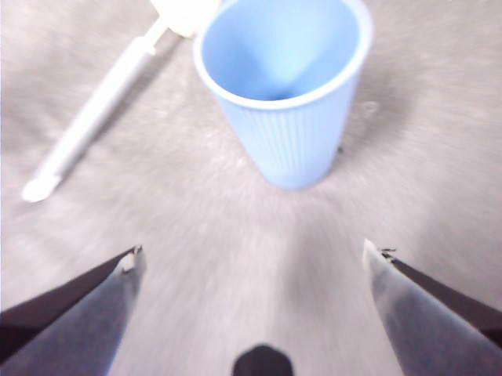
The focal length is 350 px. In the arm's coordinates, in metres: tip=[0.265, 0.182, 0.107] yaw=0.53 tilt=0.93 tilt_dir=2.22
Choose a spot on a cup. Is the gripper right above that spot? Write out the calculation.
Cup: pixel (287, 103)
Going straight down, the gripper lands at: (278, 311)
Offset right in the image ≈ 0.013 m
Offset up in the image ≈ 0.061 m
Image right, in the arm's axes = (cos(yaw), sin(yaw)) = (cos(0.53), sin(0.53)) = (0.863, 0.506)
Image up, in the arm's axes = (-sin(yaw), cos(yaw)) = (-0.506, 0.863)
Move = offset right · image right + offset up · image up = 0.013 · (0.863, 0.506) + 0.061 · (-0.506, 0.863) = (-0.020, 0.059) m
Target = tip + move = (0.265, 0.182) + (-0.020, 0.059) = (0.245, 0.241) m
Length of the move = √((-0.020)² + 0.059²) = 0.062 m
Lined up (within 0.02 m)? 0.062 ≥ 0.02, so no
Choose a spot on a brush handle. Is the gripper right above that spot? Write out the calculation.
Brush handle: pixel (94, 117)
Going straight down, the gripper lands at: (278, 311)
Offset right in the image ≈ -0.152 m
Offset up in the image ≈ 0.158 m
Image right, in the arm's axes = (cos(yaw), sin(yaw)) = (cos(0.53), sin(0.53)) = (0.863, 0.506)
Image up, in the arm's axes = (-sin(yaw), cos(yaw)) = (-0.506, 0.863)
Move = offset right · image right + offset up · image up = -0.152 · (0.863, 0.506) + 0.158 · (-0.506, 0.863) = (-0.211, 0.059) m
Target = tip + move = (0.265, 0.182) + (-0.211, 0.059) = (0.054, 0.241) m
Length of the move = √((-0.211)² + 0.059²) = 0.219 m
Lined up (within 0.02 m)? 0.219 ≥ 0.02, so no
